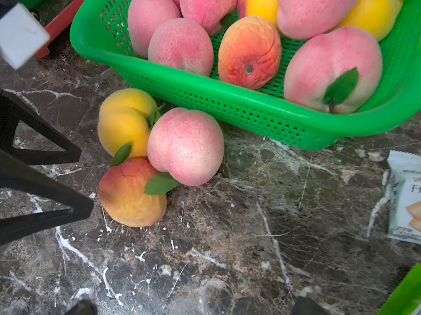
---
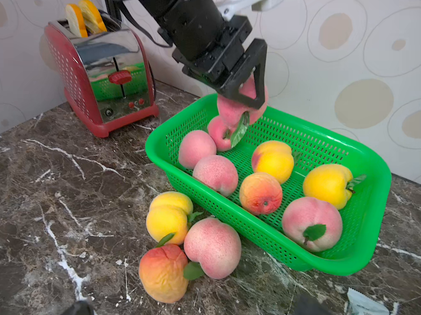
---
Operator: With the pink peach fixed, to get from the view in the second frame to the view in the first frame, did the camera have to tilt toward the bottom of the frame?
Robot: Yes.
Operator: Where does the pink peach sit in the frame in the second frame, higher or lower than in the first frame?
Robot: Lower.
